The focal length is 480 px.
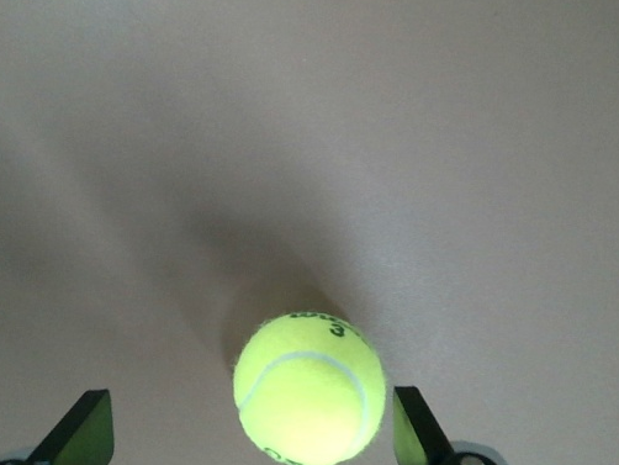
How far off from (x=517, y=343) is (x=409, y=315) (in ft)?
0.183

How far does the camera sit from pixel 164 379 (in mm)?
240

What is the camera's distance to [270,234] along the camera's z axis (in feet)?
0.794

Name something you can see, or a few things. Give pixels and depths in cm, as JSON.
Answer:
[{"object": "ball", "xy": [310, 389], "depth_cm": 18.2}]

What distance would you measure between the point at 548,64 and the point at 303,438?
0.215m

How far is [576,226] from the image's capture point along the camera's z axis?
246 mm

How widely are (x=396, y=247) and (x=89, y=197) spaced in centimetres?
15.9

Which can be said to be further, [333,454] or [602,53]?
[602,53]

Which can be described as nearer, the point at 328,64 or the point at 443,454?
the point at 443,454

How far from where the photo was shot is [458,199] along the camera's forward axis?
0.245 meters

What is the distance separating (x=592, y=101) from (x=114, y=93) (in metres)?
0.245

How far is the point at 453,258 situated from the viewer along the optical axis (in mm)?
245

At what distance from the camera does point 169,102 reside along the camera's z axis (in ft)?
0.790

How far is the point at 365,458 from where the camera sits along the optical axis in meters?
0.243

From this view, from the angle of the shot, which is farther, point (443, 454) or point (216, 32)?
point (216, 32)

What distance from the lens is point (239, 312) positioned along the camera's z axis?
242 millimetres

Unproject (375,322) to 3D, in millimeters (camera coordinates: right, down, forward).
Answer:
(33, 45, 243)

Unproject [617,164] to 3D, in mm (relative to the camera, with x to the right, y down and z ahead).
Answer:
(155, -34, 247)
